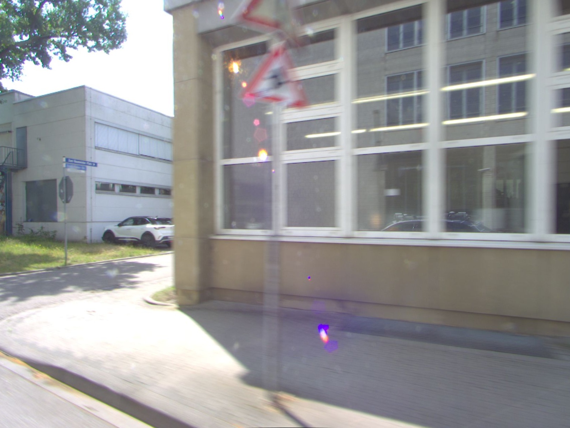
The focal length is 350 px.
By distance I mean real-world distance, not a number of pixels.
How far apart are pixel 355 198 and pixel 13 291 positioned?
23.8 ft

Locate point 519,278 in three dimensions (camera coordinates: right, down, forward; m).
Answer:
(2.78, 0.73, 4.11)

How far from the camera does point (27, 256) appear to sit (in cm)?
1211

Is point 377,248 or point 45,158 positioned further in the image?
point 45,158

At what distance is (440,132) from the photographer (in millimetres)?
4636

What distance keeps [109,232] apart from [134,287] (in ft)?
37.0

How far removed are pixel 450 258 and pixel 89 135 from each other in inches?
747

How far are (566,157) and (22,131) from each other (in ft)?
83.3

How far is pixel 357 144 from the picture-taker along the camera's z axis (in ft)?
16.9

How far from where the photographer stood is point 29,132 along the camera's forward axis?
2023 centimetres

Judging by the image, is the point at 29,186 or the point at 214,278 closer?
the point at 214,278

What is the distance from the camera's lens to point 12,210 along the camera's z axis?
65.4 ft

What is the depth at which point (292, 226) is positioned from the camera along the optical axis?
5.51m

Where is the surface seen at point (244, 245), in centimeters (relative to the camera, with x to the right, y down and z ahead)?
(-65, 49, 569)

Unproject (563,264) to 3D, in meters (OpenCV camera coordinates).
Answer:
(3.16, 0.56, 3.94)

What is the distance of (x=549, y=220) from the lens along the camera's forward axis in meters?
4.11

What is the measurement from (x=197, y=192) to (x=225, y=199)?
0.58 metres

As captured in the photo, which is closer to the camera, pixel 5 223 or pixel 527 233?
pixel 527 233

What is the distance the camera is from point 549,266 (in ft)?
13.0

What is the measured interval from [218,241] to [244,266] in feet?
2.09

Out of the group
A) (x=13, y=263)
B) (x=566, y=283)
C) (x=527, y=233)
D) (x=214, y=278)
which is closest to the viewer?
(x=566, y=283)

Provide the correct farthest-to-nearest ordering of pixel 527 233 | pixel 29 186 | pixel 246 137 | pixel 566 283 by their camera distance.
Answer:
pixel 29 186 → pixel 246 137 → pixel 527 233 → pixel 566 283

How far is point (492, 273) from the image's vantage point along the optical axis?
13.8 ft
